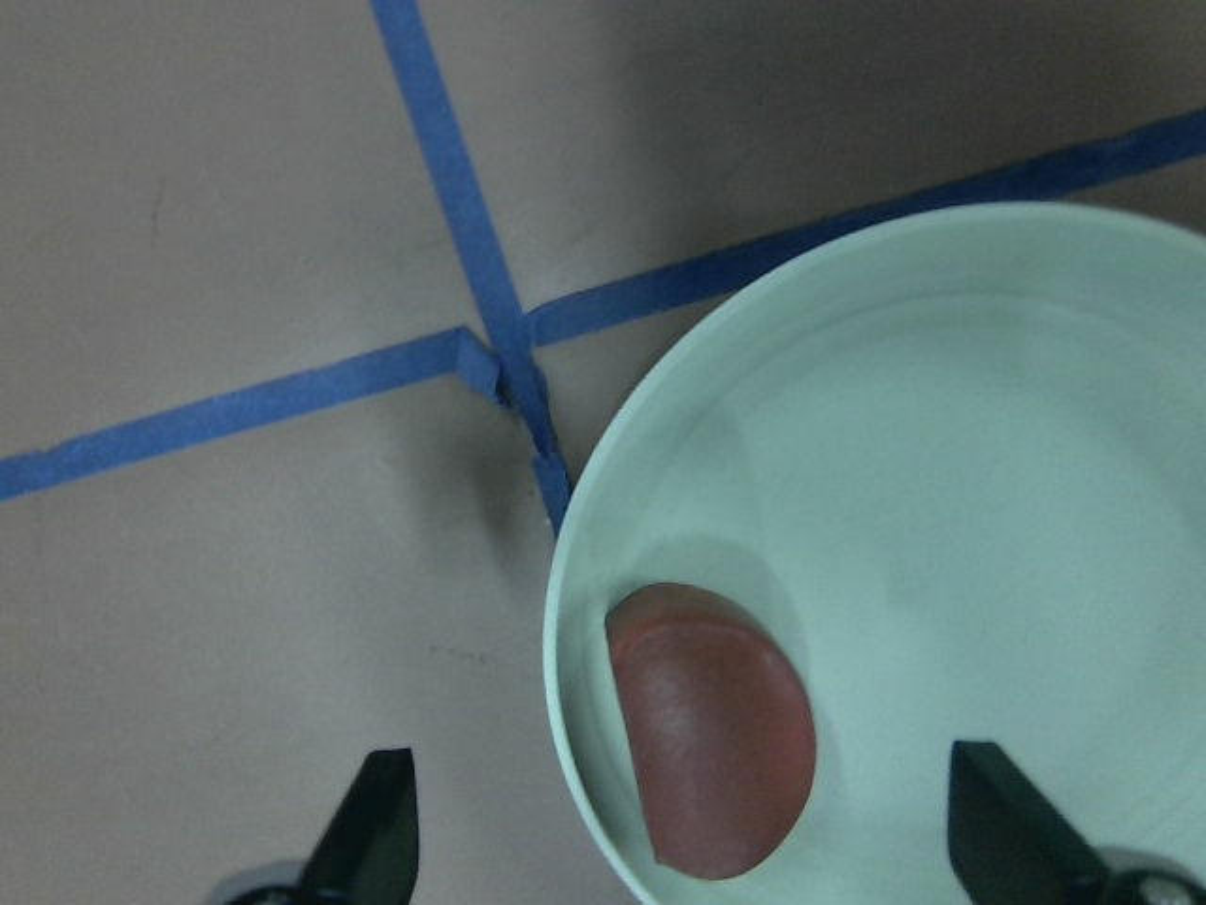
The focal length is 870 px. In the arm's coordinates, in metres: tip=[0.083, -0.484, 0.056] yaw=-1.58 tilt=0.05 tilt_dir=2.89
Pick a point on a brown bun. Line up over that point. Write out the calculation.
Brown bun: at (715, 726)
Spot straight below the gripper: (670, 718)
Gap right in the image ≈ 0.009 m
Gap up in the image ≈ -0.002 m
Image right, in the arm's axes = (cos(yaw), sin(yaw)) = (cos(-1.58), sin(-1.58)) = (-0.009, -1.000)
Image up, in the arm's axes = (-sin(yaw), cos(yaw)) = (1.000, -0.009)
Move = gap right * image right + gap up * image up = 0.009 * (-0.009, -1.000) + (-0.002) * (1.000, -0.009) = (-0.002, -0.009) m
New position = tip + move = (0.083, -0.484) + (-0.002, -0.009) = (0.081, -0.493) m
Length of the move = sqrt((-0.002)^2 + (-0.009)^2) = 0.009 m
Lined up before moving (within 0.02 m)? 0.009 < 0.02, so yes
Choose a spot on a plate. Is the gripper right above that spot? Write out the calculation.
Plate: at (980, 432)
Spot straight below the gripper: (670, 718)
Gap right in the image ≈ 0.076 m
Gap up in the image ≈ 0.053 m
Image right, in the arm's axes = (cos(yaw), sin(yaw)) = (cos(-1.58), sin(-1.58)) = (-0.009, -1.000)
Image up, in the arm's axes = (-sin(yaw), cos(yaw)) = (1.000, -0.009)
Move = gap right * image right + gap up * image up = 0.076 * (-0.009, -1.000) + 0.053 * (1.000, -0.009) = (0.052, -0.076) m
New position = tip + move = (0.083, -0.484) + (0.052, -0.076) = (0.135, -0.560) m
Length of the move = sqrt(0.052^2 + (-0.076)^2) = 0.092 m
Lined up (within 0.02 m)? 0.092 >= 0.02, so no
